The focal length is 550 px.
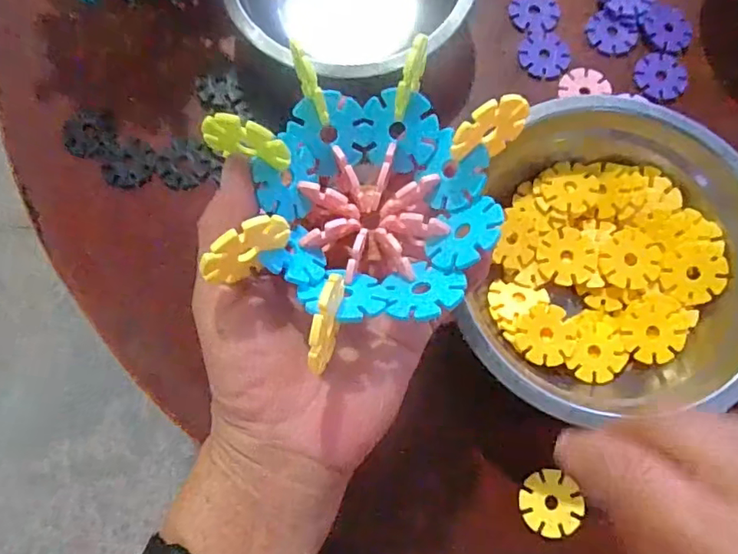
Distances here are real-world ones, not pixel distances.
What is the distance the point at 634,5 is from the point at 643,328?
20.6 centimetres

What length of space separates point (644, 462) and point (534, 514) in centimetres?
12.3

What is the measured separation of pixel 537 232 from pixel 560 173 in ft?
0.12

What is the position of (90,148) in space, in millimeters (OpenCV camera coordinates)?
(-166, -76, 329)

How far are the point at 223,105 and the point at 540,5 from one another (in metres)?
0.21

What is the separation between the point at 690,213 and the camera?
0.974ft

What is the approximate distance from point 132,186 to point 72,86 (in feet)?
0.25

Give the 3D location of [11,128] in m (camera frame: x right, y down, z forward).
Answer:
(-0.213, -0.089, 0.330)

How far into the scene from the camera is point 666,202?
298 mm

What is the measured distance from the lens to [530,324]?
0.29 meters

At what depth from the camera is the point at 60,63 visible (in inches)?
13.35

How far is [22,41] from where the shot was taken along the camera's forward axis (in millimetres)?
339

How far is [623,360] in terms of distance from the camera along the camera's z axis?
29.0cm

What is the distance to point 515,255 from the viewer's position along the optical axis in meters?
0.30

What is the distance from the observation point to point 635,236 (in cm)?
30.0

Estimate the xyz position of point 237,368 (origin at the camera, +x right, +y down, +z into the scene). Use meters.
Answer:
(-0.046, 0.032, 0.192)

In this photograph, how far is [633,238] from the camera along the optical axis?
0.30 meters

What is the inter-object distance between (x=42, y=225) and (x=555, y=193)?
29.2cm

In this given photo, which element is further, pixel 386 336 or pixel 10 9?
pixel 10 9

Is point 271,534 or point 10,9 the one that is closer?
point 271,534

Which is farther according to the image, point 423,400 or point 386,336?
point 423,400

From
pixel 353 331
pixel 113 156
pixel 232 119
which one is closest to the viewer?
pixel 232 119

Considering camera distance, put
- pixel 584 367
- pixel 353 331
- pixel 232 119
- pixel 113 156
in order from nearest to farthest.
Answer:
1. pixel 232 119
2. pixel 353 331
3. pixel 584 367
4. pixel 113 156
